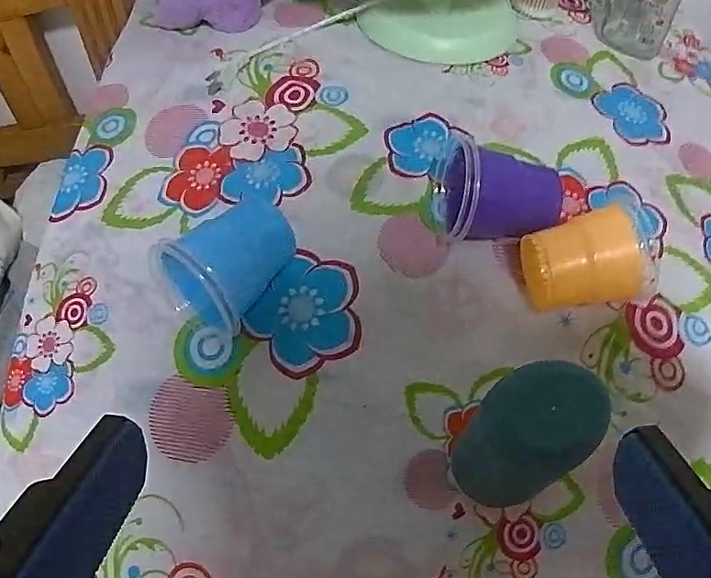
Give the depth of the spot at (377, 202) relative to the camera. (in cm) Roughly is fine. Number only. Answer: 44
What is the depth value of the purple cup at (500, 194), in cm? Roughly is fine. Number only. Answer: 37
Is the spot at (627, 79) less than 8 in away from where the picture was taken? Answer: no
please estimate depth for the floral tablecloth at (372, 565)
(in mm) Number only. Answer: 304
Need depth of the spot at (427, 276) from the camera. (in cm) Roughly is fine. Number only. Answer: 40
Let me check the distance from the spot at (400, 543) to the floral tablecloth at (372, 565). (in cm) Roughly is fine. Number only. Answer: 2
